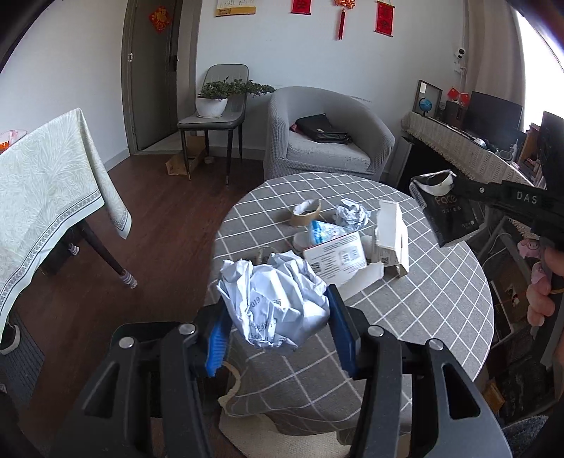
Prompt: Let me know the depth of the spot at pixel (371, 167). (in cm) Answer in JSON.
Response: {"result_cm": 112.8}

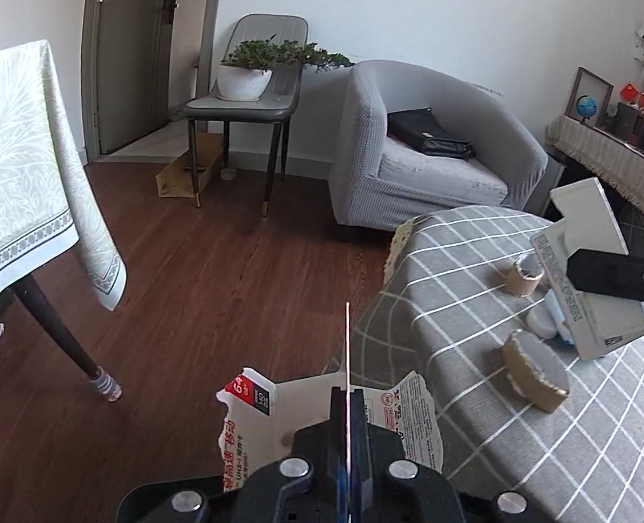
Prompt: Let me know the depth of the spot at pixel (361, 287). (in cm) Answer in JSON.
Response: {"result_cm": 110.4}

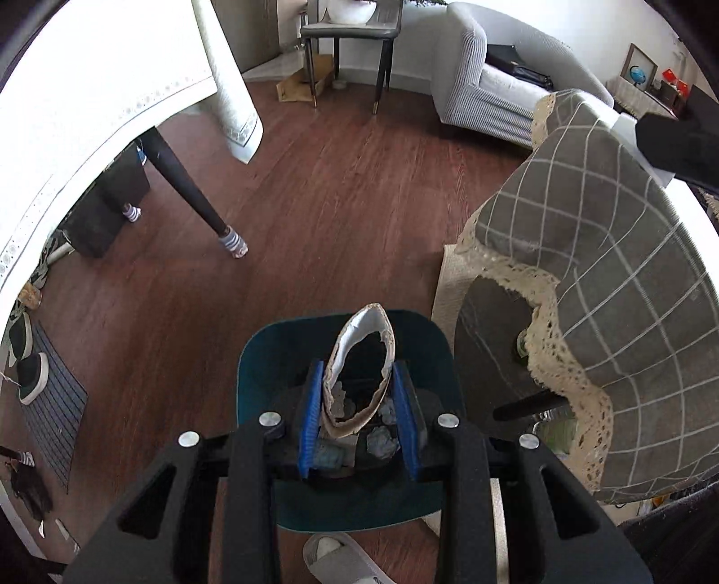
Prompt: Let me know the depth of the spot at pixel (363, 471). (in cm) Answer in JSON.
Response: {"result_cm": 43.8}

